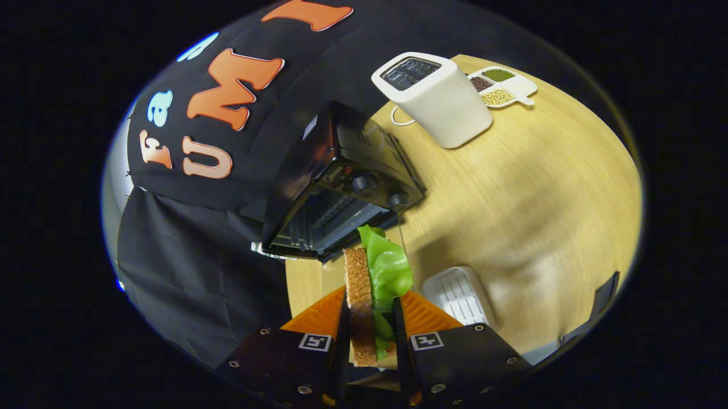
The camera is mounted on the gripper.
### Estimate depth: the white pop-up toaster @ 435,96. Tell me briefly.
About 8 inches from the camera.

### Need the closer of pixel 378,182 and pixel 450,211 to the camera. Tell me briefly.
Pixel 378,182 is closest.

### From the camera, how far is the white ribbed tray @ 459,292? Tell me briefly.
Roughly 8 inches.

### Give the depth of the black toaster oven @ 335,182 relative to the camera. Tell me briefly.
Estimated at 9 inches.

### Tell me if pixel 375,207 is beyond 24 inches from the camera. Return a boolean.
False

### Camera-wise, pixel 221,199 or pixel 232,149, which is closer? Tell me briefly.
Pixel 232,149, by the look of it.

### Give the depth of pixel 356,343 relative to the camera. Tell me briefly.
I'd say 4 inches.

